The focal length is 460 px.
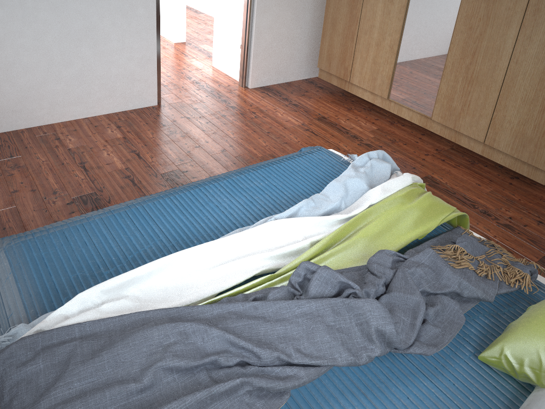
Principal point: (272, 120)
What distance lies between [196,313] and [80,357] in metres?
0.34

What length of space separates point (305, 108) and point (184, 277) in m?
2.60

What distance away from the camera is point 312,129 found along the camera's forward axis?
12.3 feet

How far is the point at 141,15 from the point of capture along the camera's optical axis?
352 cm

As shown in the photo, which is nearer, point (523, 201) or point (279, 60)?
point (523, 201)

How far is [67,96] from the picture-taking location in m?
3.42

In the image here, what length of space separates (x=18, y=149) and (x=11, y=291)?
1655mm

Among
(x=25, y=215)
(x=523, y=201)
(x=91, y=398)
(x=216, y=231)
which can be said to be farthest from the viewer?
(x=523, y=201)

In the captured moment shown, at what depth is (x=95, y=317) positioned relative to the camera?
1.43 metres

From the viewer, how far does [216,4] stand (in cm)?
465

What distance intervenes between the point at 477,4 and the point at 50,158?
2982 millimetres

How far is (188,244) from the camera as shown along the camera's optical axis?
1.92m

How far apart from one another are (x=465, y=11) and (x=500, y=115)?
2.45ft

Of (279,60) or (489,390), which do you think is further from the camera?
(279,60)

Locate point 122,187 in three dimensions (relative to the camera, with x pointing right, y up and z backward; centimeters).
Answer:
(-89, -40, -277)

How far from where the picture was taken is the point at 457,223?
230cm

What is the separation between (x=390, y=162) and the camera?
263 centimetres

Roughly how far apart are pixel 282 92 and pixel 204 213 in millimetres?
2447

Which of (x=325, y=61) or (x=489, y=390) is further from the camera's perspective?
(x=325, y=61)

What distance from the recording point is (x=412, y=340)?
144cm

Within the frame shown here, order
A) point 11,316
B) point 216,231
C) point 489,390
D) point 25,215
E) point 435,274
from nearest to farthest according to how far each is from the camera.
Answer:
point 489,390, point 11,316, point 435,274, point 216,231, point 25,215

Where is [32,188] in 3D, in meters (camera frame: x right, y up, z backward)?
(-1.39, -0.39, -2.68)

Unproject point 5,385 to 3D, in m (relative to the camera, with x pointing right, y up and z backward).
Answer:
(-0.70, -0.69, -1.22)
